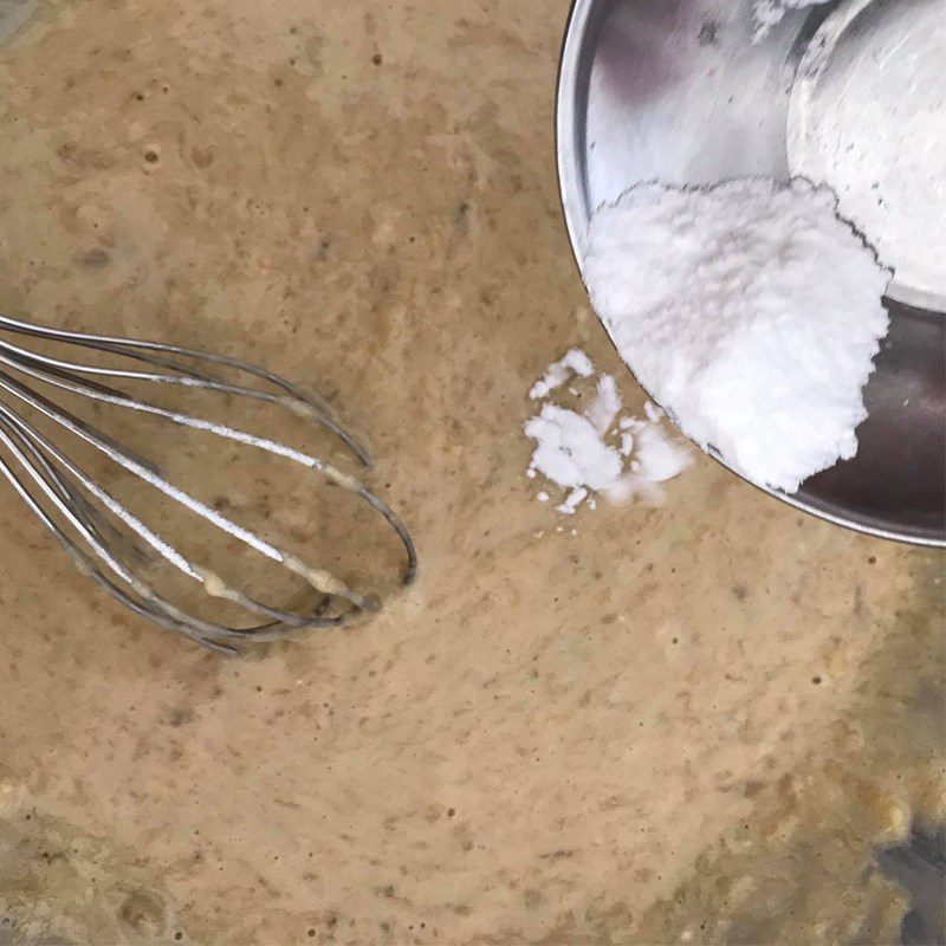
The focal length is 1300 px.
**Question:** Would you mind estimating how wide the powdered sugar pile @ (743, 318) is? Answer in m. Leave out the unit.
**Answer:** 0.06

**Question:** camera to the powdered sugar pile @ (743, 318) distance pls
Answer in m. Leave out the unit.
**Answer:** 0.22

